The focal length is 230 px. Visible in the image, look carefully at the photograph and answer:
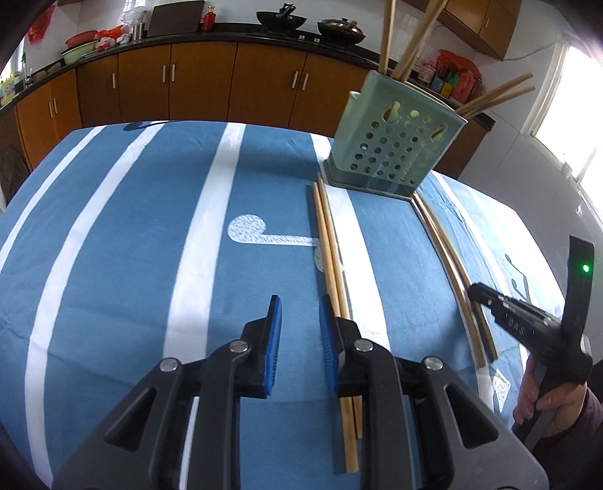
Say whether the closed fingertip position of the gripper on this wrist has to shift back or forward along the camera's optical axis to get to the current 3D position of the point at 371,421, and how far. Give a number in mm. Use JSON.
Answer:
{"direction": "back", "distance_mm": 86}

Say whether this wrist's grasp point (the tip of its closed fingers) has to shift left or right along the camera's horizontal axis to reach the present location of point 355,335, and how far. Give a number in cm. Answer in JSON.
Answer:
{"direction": "right", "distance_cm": 2.2}

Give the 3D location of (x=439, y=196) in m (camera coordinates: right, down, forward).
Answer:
(0.242, -0.086, 0.345)

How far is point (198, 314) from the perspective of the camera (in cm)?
14.0

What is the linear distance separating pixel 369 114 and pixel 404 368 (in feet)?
0.712

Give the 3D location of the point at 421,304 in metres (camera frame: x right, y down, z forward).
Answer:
(0.114, 0.055, 0.191)

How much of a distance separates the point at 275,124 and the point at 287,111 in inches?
4.43

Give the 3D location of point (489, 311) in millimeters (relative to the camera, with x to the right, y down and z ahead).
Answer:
(235, 81, 208)

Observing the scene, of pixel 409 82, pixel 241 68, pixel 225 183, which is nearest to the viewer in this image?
pixel 225 183

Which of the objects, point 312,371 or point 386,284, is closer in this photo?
point 312,371

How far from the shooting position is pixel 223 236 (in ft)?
0.605

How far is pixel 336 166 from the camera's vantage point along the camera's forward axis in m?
0.257

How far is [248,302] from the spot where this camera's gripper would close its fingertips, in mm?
44

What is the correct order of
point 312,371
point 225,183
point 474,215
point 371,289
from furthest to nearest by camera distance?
1. point 474,215
2. point 225,183
3. point 371,289
4. point 312,371

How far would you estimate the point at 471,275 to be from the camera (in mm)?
238

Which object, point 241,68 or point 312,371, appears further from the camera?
point 241,68

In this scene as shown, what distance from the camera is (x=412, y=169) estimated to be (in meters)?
0.255

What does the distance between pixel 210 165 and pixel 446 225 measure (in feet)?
1.079

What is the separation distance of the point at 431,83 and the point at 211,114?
1775mm

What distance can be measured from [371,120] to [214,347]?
0.239m

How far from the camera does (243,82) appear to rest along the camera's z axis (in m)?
1.037

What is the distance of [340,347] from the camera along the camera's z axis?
0.079 meters

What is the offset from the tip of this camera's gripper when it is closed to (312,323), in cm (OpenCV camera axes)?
(0.9, 2.0, 2.7)

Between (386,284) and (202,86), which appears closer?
(386,284)

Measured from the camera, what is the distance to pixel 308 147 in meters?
0.315

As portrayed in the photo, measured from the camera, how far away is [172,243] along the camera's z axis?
6.57 inches

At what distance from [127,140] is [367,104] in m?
0.321
